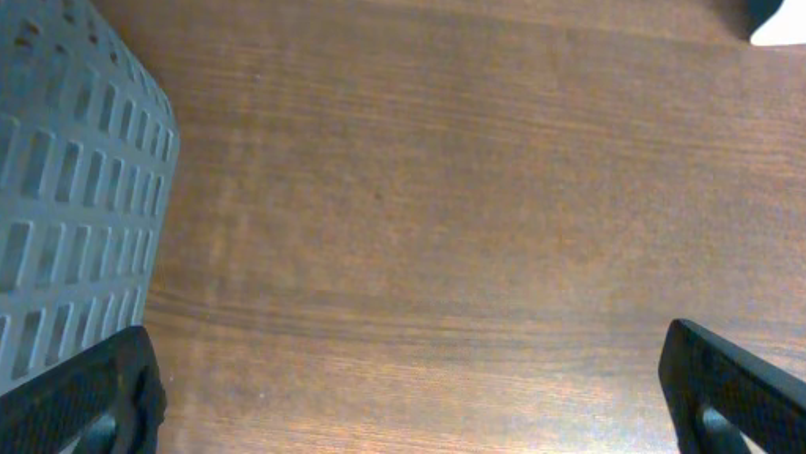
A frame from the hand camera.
**Which direction and how far sideways to align the fingertips with the grey perforated plastic bin located at x=16, y=202?**
left: 6.2 inches

**How far forward of the tool tip is the grey perforated plastic bin located at x=16, y=202, along the tool axis?**
about 4.1 inches

